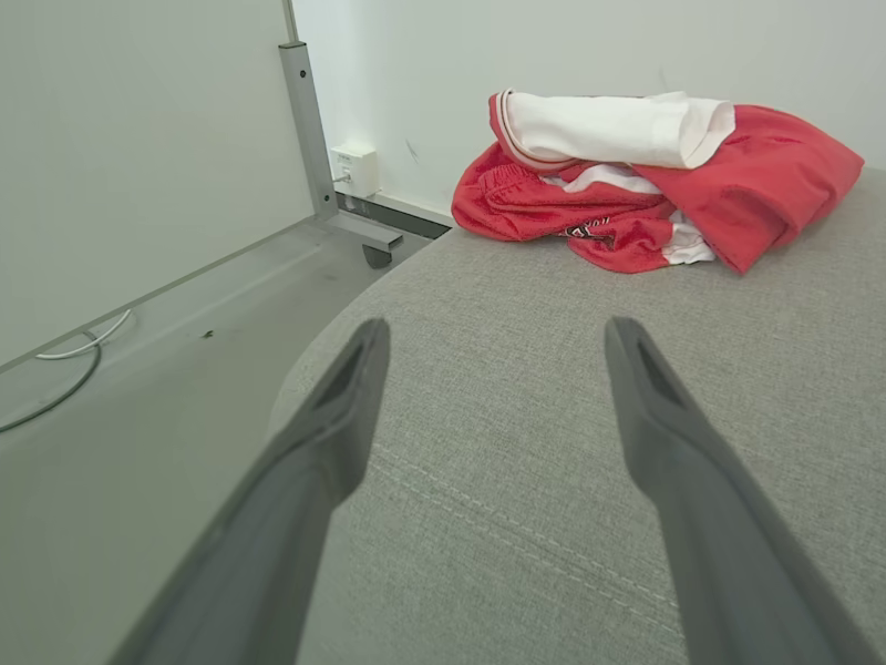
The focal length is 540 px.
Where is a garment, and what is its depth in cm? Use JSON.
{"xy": [646, 217], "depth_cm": 33.2}
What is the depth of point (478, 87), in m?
0.900
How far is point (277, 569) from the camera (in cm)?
6.5
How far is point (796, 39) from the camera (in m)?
0.630
